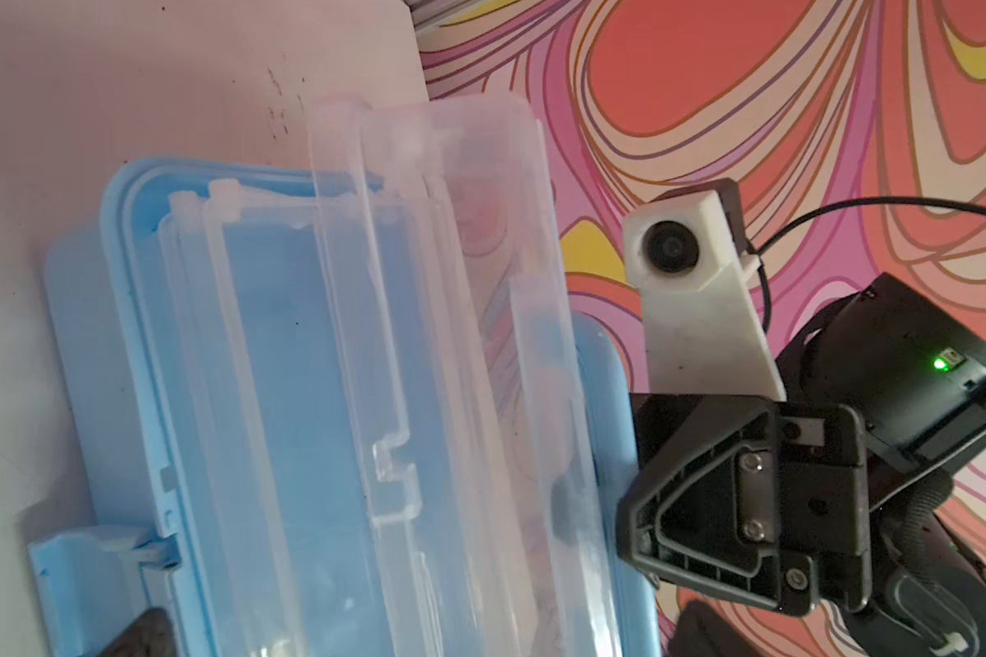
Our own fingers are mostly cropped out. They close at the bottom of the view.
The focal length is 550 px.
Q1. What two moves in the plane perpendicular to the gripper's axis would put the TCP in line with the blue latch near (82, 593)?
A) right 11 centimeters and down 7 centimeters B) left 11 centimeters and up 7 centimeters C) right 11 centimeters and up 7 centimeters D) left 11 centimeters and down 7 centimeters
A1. D

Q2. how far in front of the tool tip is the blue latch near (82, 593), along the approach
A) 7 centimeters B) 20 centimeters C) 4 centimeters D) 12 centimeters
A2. A

